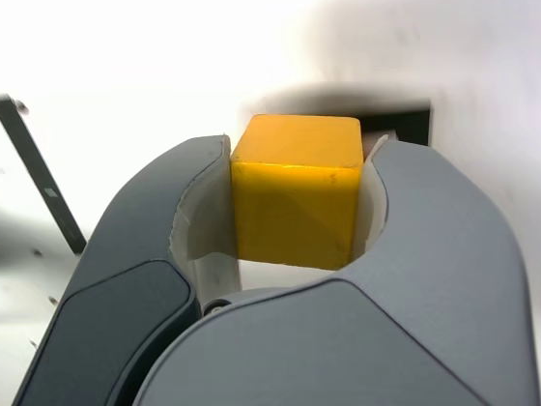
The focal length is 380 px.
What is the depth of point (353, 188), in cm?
10.5
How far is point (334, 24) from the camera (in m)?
0.199
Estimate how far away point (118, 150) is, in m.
0.268
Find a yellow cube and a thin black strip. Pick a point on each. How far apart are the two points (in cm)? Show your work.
Yellow cube: at (296, 164), depth: about 10.7 cm
Thin black strip: at (6, 110), depth: about 26.7 cm
Gap in the image plane: about 18.4 cm
Depth gap = 26.7 - 10.7 = 16.0 cm
Straight-line distance = sqrt(gap in the image plane^2 + depth gap^2) = sqrt(18.4^2 + 16.0^2) = 24.4 cm
